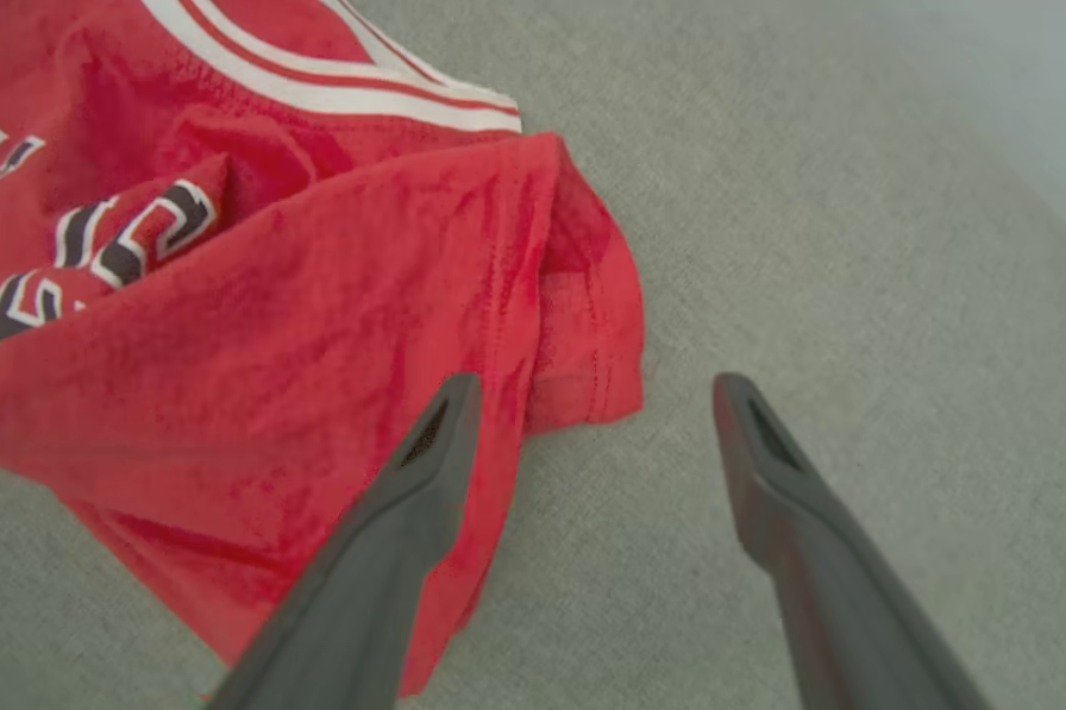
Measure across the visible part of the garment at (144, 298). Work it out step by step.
True span ≈ 17.3 cm
Edge pixels: (12, 470), (361, 18)
Apparent span = √((361 − 12)² + (470 − 18)²) = 571 px
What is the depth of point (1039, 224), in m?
0.30
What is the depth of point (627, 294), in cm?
19.6
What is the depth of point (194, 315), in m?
0.14
